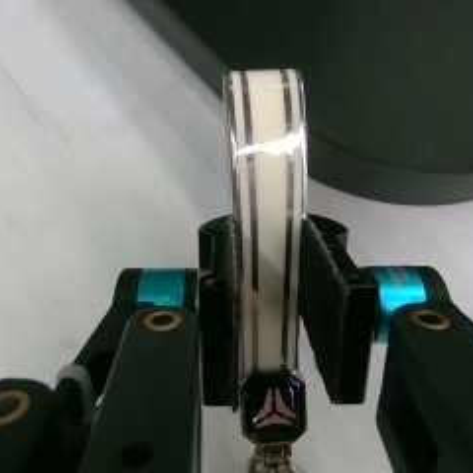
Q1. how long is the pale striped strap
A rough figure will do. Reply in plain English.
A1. At its longest, the pale striped strap measures roughly 3 in.

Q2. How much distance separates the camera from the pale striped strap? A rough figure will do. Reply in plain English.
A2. The camera sees the pale striped strap at a depth of 4 in.

